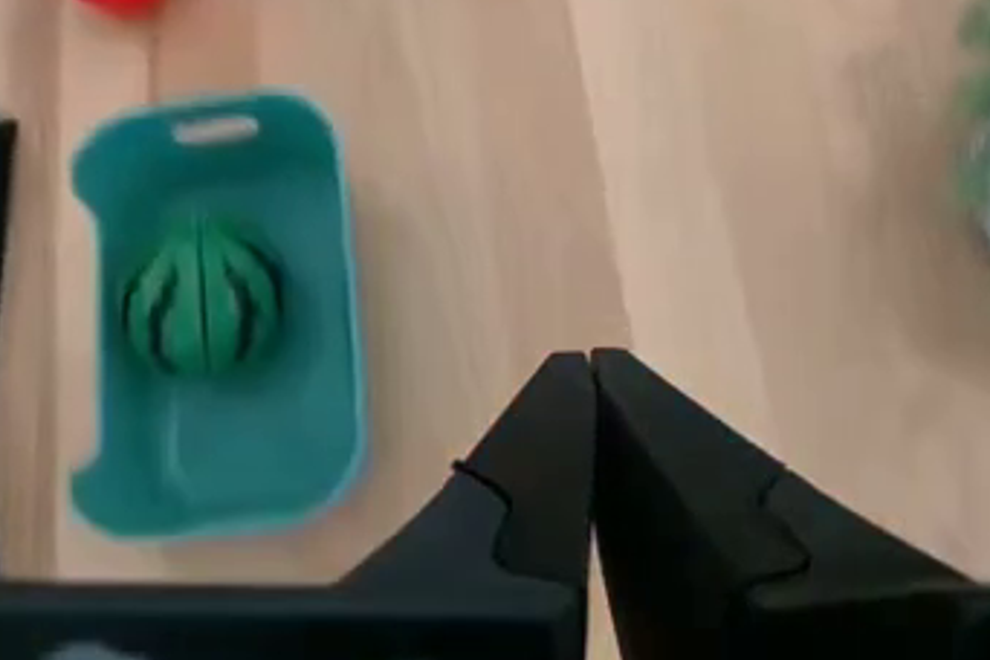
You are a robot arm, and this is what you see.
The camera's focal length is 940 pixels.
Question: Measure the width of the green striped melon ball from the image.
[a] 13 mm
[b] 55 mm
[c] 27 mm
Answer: b

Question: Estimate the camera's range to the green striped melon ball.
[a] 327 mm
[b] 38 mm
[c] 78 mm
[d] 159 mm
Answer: a

